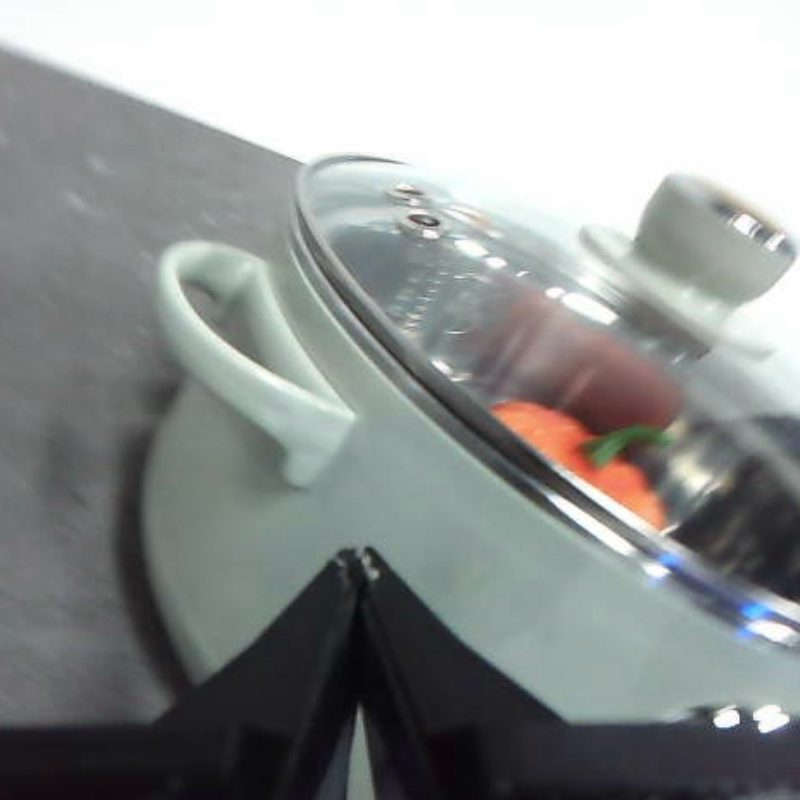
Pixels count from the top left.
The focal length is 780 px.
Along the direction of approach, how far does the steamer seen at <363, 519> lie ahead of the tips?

roughly 2.0 in

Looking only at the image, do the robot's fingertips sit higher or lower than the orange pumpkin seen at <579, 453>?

lower

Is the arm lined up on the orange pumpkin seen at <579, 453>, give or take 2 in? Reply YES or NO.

NO

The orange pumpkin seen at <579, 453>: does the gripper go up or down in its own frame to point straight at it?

down

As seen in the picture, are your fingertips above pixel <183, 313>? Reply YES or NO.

NO

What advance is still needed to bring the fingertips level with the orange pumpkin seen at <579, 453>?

roughly 6.0 in

